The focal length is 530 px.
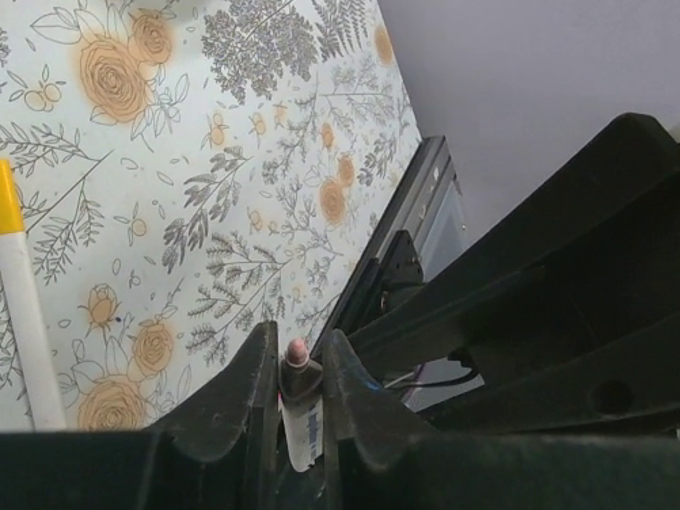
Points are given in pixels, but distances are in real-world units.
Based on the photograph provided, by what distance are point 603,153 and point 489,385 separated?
2.64 inches

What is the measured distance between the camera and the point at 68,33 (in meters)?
0.249

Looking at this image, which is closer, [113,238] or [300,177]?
[113,238]

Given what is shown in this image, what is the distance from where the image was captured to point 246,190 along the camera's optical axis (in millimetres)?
357

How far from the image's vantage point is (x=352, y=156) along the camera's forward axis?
0.491m

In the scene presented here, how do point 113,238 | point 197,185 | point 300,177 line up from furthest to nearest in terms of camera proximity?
point 300,177 > point 197,185 > point 113,238

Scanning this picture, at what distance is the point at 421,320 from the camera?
0.152 metres

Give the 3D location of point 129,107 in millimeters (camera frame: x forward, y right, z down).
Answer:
(277, -112, -78)

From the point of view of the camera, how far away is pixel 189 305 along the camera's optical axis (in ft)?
0.994

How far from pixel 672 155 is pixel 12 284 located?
23.2 centimetres

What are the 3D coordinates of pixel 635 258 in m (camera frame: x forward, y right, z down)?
(0.145, 0.078, 0.001)

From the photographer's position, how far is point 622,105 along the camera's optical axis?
603 millimetres

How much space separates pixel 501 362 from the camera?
0.179m

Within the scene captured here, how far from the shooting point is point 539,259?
146 millimetres

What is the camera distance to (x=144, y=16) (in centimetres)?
29.0

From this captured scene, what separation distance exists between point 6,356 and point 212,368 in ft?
0.410

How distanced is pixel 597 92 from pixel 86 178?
0.554 metres

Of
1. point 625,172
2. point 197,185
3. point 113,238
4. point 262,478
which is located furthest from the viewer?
point 197,185

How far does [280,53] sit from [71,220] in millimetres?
226

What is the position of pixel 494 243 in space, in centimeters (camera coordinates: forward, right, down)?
(15.3, 4.3, -0.3)

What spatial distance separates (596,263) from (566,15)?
19.96 inches

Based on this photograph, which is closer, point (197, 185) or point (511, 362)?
point (511, 362)

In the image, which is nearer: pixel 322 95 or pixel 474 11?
pixel 322 95
